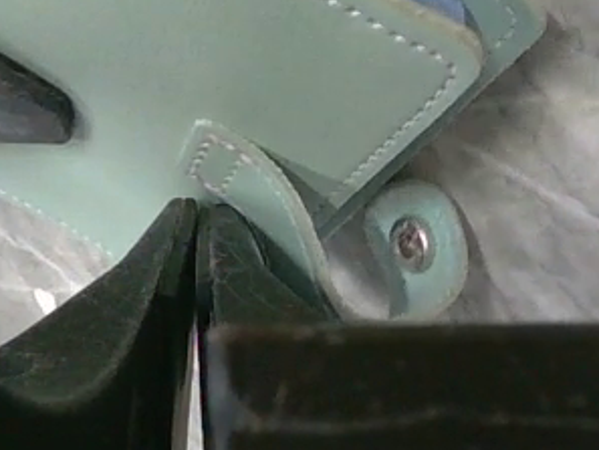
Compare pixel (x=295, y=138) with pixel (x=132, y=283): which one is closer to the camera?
pixel (x=132, y=283)

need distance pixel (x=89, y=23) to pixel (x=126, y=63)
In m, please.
0.009 meters

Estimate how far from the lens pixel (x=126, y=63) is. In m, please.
0.122 meters

